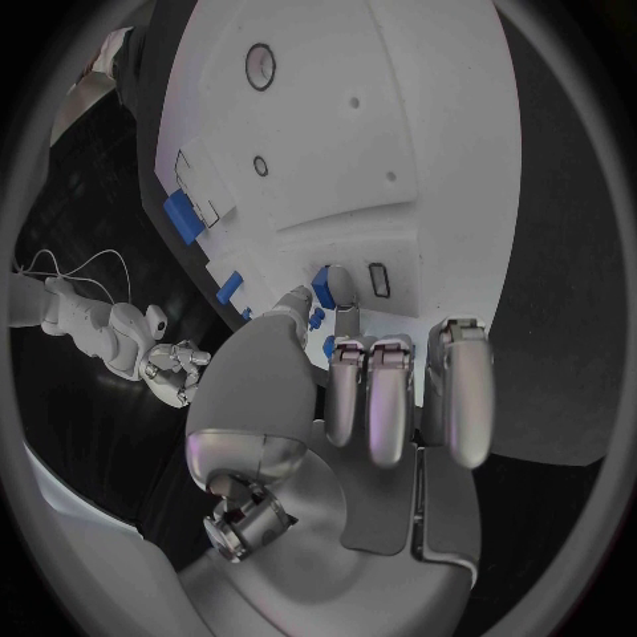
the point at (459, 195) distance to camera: 6.0 centimetres
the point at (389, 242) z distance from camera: 9.1 centimetres
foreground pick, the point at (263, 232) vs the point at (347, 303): the point at (347, 303)
